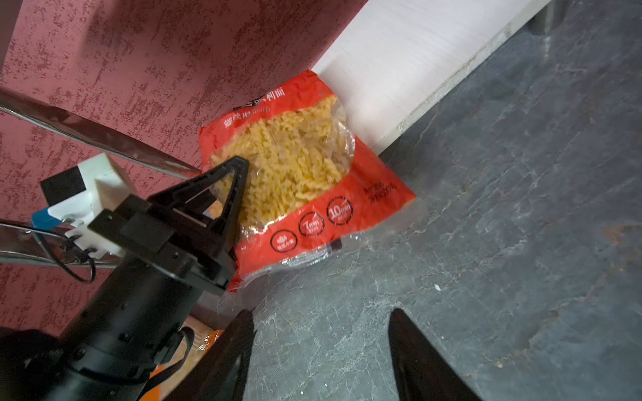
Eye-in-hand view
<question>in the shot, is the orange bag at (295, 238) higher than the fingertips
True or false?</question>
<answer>True.</answer>
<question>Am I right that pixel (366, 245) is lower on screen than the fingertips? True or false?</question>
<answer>False.</answer>
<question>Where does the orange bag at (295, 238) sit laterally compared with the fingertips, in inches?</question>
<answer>0.6 in to the left, more or less.</answer>
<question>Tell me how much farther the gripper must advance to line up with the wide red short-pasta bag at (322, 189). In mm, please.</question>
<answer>Close to 111 mm.</answer>
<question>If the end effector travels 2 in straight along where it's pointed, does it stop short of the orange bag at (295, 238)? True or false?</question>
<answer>true</answer>
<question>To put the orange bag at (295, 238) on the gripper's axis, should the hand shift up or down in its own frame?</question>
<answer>Move the gripper down.</answer>
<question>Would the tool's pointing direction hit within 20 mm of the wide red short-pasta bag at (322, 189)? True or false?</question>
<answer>true</answer>
